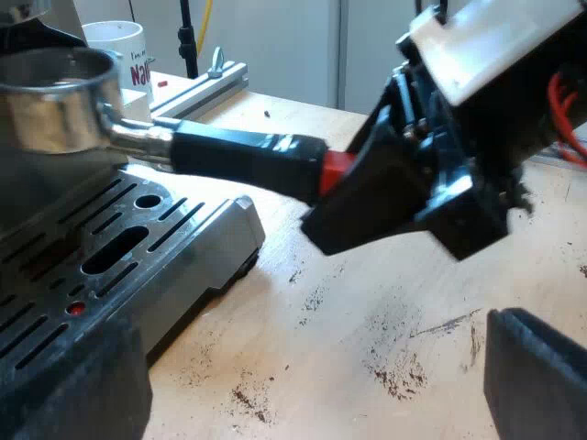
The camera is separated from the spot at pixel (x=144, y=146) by 11 inches.
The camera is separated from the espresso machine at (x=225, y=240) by 16 inches.
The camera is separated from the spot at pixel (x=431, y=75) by 8 inches.
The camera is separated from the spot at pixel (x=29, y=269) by 14 inches.
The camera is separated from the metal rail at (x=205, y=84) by 27 inches.
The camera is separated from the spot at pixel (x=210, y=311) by 16 inches.
